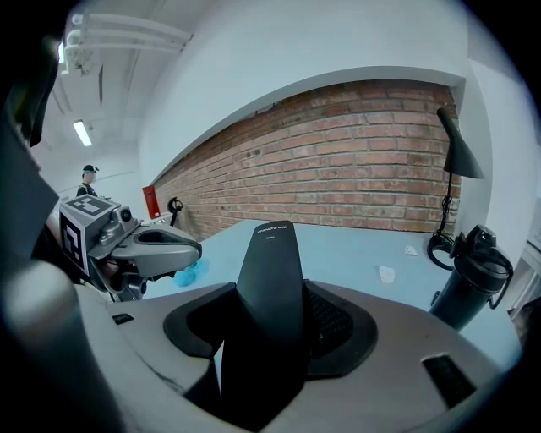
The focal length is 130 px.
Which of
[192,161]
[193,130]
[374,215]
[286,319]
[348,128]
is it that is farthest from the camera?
[192,161]

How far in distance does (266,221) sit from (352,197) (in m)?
0.524

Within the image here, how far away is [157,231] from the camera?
0.156m

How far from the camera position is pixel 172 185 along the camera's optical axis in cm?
166.7

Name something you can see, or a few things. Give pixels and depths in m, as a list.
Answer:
- handset [270, 279]: 0.100 m

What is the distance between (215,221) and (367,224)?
122.8cm

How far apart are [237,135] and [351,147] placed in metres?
0.701

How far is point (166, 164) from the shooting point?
1.287 metres

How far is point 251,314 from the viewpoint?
83mm

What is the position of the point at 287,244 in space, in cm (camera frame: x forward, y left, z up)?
(12.3, -1.7, -2.9)

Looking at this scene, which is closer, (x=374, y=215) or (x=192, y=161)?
(x=374, y=215)

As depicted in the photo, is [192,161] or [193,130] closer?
[193,130]

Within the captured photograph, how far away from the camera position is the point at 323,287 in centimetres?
9.4

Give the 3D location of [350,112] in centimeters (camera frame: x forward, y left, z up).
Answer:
(41.7, -35.3, 45.7)

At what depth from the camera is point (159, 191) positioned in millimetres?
2290

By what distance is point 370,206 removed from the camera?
1.651 feet

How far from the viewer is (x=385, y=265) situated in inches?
12.02

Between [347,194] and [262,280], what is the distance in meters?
0.602
